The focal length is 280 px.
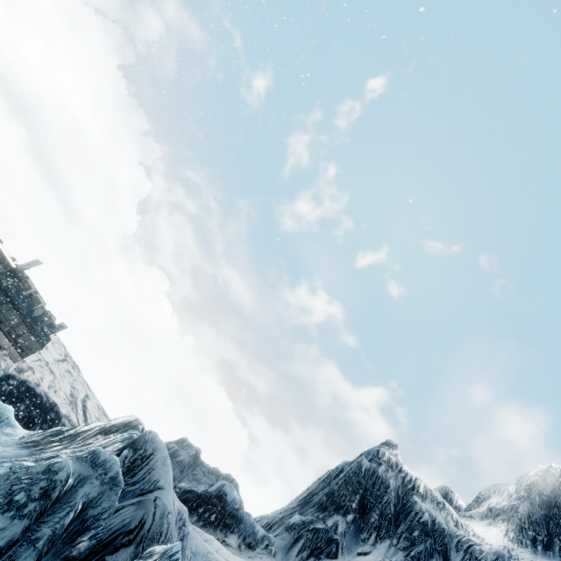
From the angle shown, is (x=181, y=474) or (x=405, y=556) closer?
(x=405, y=556)

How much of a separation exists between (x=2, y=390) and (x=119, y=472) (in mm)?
19788

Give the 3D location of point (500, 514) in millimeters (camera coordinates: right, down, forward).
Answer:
(16659, 17723, 21281)

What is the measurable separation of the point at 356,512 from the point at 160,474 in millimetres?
16764

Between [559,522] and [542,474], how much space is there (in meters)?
4.95

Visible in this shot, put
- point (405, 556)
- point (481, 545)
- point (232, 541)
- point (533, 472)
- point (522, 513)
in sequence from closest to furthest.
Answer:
point (232, 541), point (405, 556), point (481, 545), point (522, 513), point (533, 472)

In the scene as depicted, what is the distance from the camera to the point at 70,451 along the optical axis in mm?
5262

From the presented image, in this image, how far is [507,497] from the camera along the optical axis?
24.4 m

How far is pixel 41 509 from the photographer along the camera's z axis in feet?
12.5

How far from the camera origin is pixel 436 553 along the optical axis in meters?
15.7

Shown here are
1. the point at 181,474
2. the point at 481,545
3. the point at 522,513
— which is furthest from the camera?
the point at 181,474

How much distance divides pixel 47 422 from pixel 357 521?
2235 centimetres

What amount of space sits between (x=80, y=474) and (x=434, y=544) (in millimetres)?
20748

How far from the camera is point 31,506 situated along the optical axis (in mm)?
3699

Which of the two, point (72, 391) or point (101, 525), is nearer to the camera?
point (101, 525)

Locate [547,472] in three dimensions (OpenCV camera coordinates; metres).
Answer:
(22.97, 16.56, 24.14)

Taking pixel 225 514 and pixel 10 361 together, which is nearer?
pixel 225 514

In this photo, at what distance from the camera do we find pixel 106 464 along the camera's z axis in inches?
197

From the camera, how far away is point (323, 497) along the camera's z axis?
60.8ft

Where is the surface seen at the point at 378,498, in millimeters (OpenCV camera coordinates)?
(6408, 14281, 18391)

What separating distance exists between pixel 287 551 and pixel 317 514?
3038 mm

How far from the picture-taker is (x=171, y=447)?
119 feet

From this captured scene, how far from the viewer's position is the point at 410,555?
15164 mm
